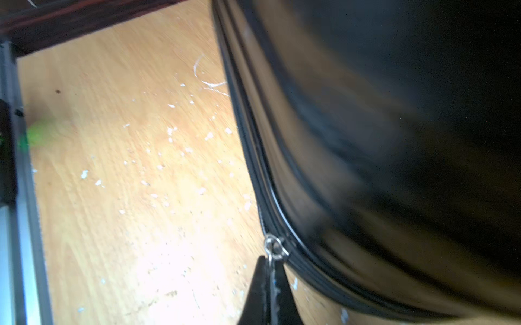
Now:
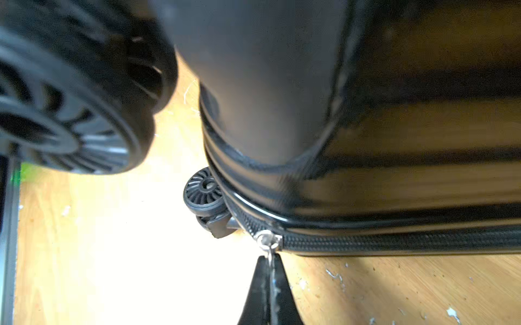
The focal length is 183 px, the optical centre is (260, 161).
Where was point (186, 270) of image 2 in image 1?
[212, 224]
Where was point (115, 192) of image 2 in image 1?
[133, 158]
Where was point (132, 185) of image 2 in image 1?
[150, 151]
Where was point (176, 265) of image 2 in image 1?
[203, 220]
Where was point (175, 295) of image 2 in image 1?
[204, 245]
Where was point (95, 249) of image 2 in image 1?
[121, 208]
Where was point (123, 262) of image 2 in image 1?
[151, 219]
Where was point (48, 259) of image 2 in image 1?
[73, 217]
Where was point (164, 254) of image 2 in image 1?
[190, 211]
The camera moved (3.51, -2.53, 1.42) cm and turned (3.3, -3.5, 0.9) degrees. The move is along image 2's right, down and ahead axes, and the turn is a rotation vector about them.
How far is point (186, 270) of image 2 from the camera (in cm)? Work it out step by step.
Same point in image 1: (212, 224)
Lens distortion: small, but non-square pixels can throw off triangulation
Estimated depth ≈ 17.9 cm
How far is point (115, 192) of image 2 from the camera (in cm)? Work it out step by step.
Same point in image 1: (133, 158)
Lens distortion: small
Without the rotation = (133, 158) rotated by (-3.3, 3.5, -0.9) degrees = (149, 170)
Disparity in x = 149 - 115 = 34 px
Pixels from centre = 149 - 260 = -111 px
Depth = (focal length * move right - pixels from centre * move ahead) / disparity = (183 * 3.51 - (-111) * 1.42) / 34 = (642.33 - (-157.62)) / 34 = 799.95 / 34 = 23.5 cm
